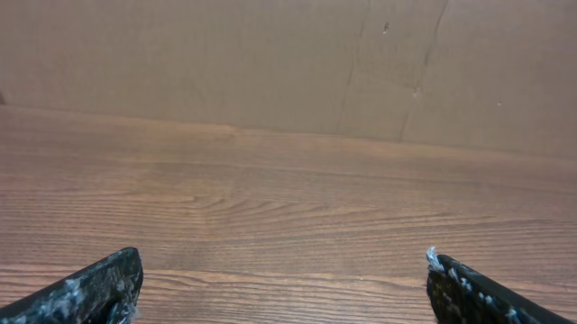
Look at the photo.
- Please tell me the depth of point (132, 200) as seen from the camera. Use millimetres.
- 372 mm
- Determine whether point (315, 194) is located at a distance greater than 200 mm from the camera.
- Yes
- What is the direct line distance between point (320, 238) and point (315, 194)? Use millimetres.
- 91 mm
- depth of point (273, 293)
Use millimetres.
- 281 mm
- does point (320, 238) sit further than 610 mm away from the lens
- No
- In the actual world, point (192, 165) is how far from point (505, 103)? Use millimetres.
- 663 mm
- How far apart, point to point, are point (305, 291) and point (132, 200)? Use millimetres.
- 246 mm
